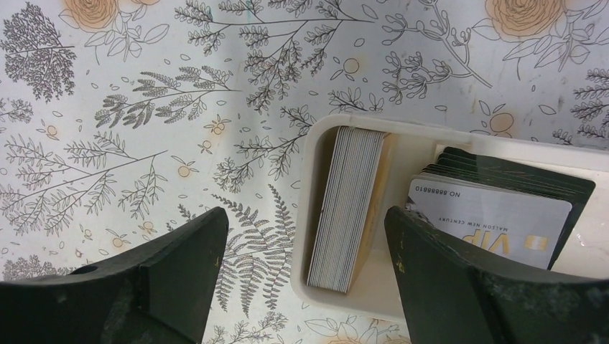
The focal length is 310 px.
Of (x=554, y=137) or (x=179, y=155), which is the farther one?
(x=179, y=155)

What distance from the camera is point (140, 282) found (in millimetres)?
73

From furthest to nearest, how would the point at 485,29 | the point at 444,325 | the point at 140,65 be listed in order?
the point at 140,65 → the point at 485,29 → the point at 444,325

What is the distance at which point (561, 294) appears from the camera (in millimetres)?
46

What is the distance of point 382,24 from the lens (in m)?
0.18

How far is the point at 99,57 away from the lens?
0.685 feet

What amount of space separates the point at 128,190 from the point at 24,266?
5.35 inches

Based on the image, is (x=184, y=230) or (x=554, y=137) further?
(x=554, y=137)

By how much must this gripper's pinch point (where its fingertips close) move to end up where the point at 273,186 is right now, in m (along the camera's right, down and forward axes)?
(-0.022, -0.011, 0.063)

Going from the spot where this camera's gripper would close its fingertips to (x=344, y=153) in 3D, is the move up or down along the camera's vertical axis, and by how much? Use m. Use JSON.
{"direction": "up", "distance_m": 0.029}

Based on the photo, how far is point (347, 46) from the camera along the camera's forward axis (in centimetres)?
18.3

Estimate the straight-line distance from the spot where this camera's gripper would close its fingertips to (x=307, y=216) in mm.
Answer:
2

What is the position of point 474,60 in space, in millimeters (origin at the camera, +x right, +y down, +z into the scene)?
(94, -65, 174)

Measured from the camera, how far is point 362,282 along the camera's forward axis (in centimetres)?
17.4

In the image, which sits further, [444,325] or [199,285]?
[199,285]

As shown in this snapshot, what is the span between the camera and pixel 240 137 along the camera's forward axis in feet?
0.68

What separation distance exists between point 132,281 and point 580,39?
0.751ft

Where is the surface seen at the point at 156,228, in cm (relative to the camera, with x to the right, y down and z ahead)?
(-11.5, 4.1, 23.6)

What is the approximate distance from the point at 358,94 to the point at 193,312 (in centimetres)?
14.5

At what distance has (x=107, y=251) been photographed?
249 mm

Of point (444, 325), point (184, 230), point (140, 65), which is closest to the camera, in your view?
point (444, 325)

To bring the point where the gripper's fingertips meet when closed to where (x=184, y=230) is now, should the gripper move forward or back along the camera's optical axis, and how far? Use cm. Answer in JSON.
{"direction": "back", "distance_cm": 4.0}

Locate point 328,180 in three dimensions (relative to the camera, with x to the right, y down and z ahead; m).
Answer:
(0.010, 0.002, 0.146)

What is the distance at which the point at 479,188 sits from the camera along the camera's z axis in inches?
6.90

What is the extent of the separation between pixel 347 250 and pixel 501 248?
9.8 centimetres

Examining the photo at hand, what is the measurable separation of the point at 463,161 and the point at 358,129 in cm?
8.0
